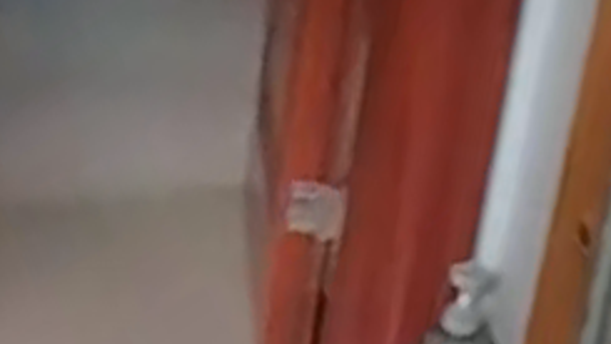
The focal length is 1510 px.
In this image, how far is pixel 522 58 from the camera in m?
1.555

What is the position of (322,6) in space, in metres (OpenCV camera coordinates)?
(0.019, -0.183, 1.682)

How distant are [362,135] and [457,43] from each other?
163mm

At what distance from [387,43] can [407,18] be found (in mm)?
42

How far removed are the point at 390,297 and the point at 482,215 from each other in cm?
13.0

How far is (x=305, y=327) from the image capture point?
71.54 inches

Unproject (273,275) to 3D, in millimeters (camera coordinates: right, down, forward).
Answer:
(-40, 127, 1854)

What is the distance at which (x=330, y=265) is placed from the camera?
1772 millimetres

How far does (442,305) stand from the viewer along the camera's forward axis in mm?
1572

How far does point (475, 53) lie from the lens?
5.045ft

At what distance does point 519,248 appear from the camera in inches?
64.72

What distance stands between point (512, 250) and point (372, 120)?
206mm

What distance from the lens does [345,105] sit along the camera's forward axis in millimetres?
1698

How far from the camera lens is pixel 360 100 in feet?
5.483

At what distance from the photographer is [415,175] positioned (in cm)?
158.8

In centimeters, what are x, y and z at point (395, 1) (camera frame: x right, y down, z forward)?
(9.2, -17.7, 158.6)

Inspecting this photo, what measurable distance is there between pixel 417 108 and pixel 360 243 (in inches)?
7.11

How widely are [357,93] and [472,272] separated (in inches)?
9.34
